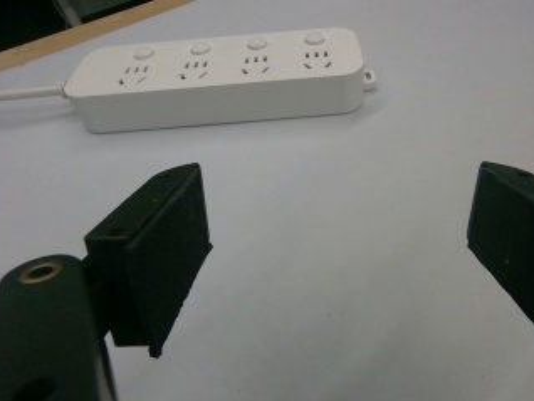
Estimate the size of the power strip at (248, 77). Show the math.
Real span ≈ 20.0 cm
Endpoints: (62, 93), (364, 68)
Span in the image = √((364 − 62)² + (93 − 68)²) = 303 px
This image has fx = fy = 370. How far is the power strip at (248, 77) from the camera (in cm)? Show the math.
Distance = focal length × real span / span in the image = 370 × 20.0 / 303 = 24.4 cm
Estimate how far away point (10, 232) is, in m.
0.208
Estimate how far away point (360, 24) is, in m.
0.350
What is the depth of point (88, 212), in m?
0.215
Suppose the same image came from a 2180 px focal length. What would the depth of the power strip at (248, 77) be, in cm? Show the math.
Distance = focal length × real span / span in the image = 2180 × 20.0 / 303 = 143.9 cm
